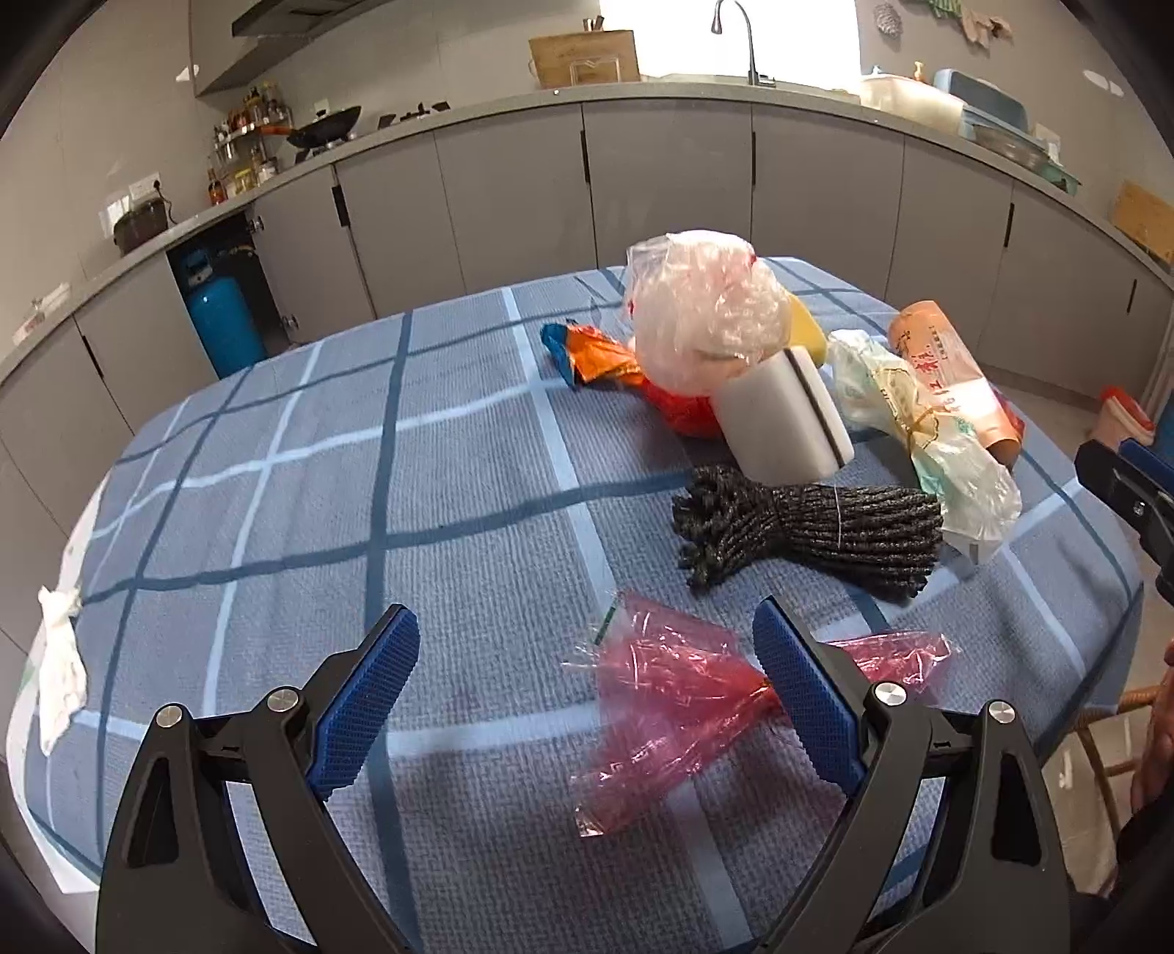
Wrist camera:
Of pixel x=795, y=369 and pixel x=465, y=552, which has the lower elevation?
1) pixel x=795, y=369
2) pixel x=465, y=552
2
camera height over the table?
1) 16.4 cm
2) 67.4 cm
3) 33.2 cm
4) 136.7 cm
1
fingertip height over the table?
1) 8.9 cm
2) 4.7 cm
2
